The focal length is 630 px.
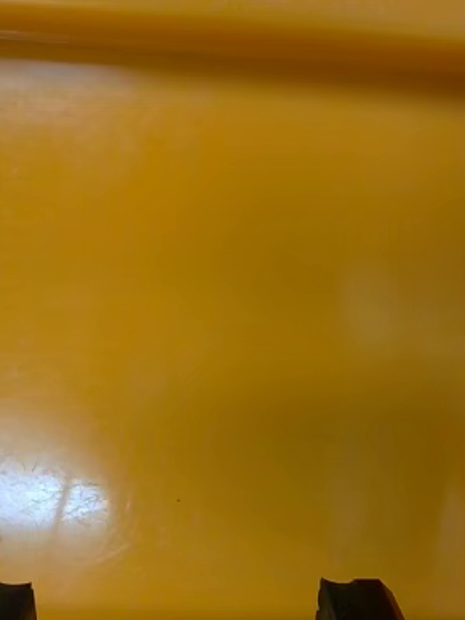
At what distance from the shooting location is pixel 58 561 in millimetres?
254

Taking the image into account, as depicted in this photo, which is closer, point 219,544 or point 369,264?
point 369,264

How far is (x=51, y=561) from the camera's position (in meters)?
0.253

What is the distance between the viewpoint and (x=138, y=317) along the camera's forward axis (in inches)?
8.62

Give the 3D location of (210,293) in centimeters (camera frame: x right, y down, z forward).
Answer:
(-0.8, -0.6, 21.8)

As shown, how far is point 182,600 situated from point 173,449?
75mm

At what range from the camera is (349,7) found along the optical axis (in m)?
0.131

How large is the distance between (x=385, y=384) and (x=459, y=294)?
41mm

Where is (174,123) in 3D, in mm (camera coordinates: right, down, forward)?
(-18, -59, 197)

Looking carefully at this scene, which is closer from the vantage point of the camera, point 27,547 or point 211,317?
point 211,317

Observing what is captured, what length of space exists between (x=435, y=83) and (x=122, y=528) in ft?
0.650

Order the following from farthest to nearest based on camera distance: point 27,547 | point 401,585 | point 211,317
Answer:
point 401,585
point 27,547
point 211,317

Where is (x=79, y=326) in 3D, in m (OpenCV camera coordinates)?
(-0.054, 0.006, 0.218)

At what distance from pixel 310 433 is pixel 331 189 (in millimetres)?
93

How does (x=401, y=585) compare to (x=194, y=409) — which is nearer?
(x=194, y=409)

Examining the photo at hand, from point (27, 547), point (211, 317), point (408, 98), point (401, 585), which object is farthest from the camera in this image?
point (401, 585)

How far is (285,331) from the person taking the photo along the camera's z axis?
226 mm

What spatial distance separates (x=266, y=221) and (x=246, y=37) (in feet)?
0.244

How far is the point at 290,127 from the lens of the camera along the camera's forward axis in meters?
0.201

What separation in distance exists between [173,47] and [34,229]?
7.4 centimetres

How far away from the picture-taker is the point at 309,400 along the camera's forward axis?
237 millimetres

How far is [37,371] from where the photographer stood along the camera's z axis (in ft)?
0.730

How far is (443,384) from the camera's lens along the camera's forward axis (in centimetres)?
24.0
